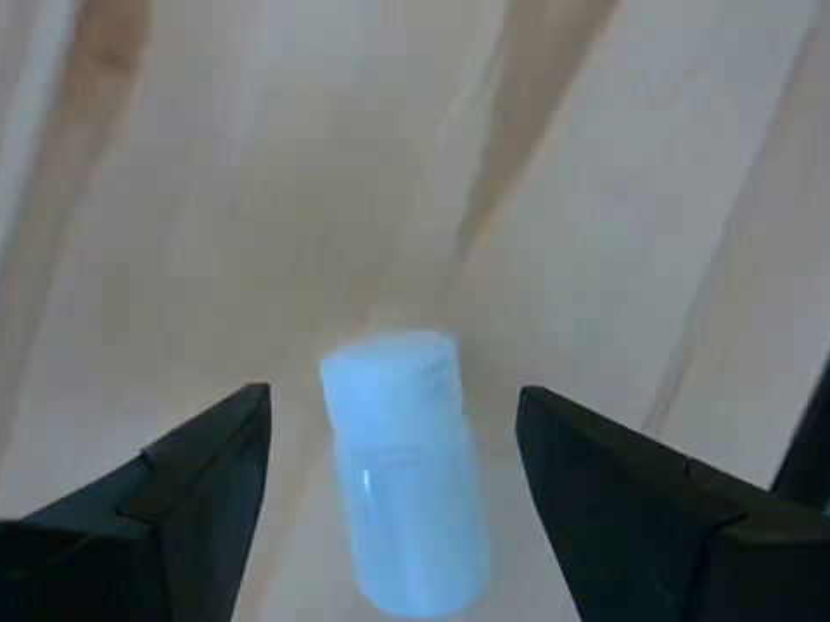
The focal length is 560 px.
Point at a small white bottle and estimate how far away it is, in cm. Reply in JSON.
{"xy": [407, 458], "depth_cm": 13.5}
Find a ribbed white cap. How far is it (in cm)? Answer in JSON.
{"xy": [391, 380], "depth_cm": 13.4}
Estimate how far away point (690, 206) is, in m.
0.154
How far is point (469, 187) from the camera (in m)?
0.144
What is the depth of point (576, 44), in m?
0.142
